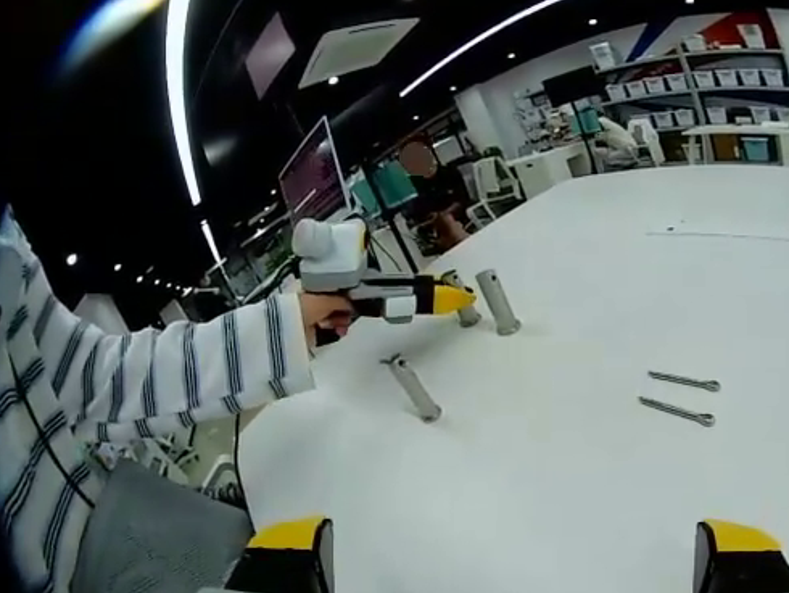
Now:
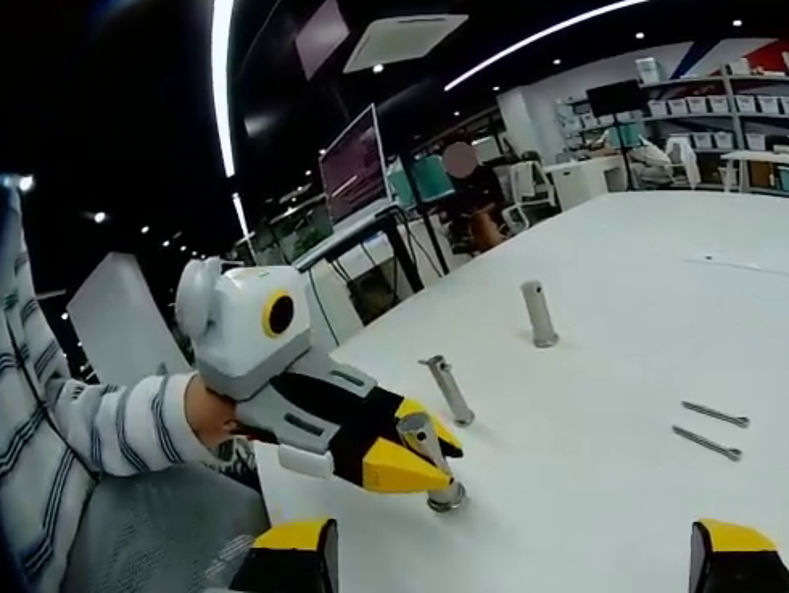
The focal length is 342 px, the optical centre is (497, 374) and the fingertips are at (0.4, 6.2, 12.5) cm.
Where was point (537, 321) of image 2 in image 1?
[496, 309]
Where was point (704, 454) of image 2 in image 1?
[674, 423]
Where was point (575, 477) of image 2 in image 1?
[545, 461]
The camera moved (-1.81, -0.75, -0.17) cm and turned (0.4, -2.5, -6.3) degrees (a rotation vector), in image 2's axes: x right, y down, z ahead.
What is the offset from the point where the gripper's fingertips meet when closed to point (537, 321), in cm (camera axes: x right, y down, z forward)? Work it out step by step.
Match in image 1: (496, 309)
Lens distortion: small
Corrected for the turn = (496, 309) rotated by (-0.4, 2.5, 6.3) degrees = (518, 312)
Parallax in x = 518 − 537 = -19 px
Pixels from centre = 518 − 497 = 21 px
Depth = (focal length × move right − pixels from centre × move ahead) ÷ parallax = (342 × (-1.81) − 21 × (-0.17)) ÷ (-19) = (-619.02 − (-3.57)) ÷ (-19) = -615.45 ÷ (-19) = 32.4 cm
Right of the camera = (x − centre x) × depth ÷ focal length = (537 − 497) × 32.4 ÷ 342 = 3.8 cm
Down from the camera = (y − centre y) × depth ÷ focal length = (321 − 374) × 32.4 ÷ 342 = -5.0 cm
Offset = (right, down, depth) − fingertips = (3.8, -5.0, 32.4) − (0.4, 6.2, 12.5) = (3.4, -11.2, 19.9) cm
Between the fingers? no
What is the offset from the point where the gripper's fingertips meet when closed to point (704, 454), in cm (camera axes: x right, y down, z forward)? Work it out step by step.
Match in image 1: (674, 423)
Lens distortion: too large to triangulate
Depth by eye ≈ 18.1 cm
Right of the camera ≈ 12.9 cm
Down from the camera ≈ 5.0 cm
Offset = (right, down, depth) − fingertips = (12.9, 5.0, 18.1) − (0.4, 6.2, 12.5) = (12.5, -1.2, 5.6) cm
Between the fingers? no
